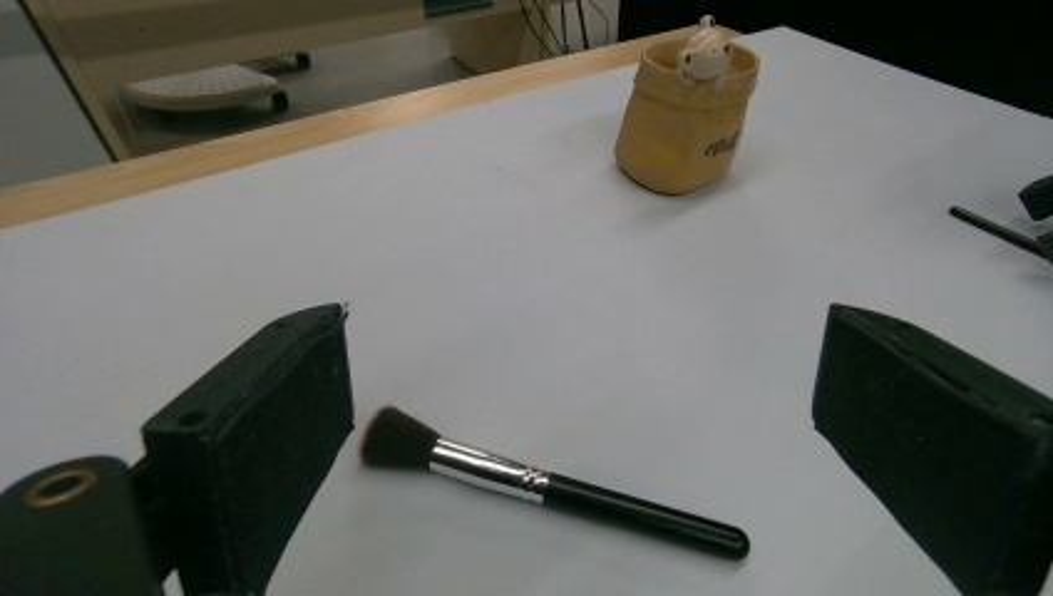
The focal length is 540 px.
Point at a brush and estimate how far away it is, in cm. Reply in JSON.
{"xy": [547, 485], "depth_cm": 19.9}
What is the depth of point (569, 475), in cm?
21.2
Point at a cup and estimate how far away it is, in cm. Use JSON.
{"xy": [684, 117], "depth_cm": 32.1}
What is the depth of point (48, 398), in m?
0.230
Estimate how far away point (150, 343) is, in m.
0.254
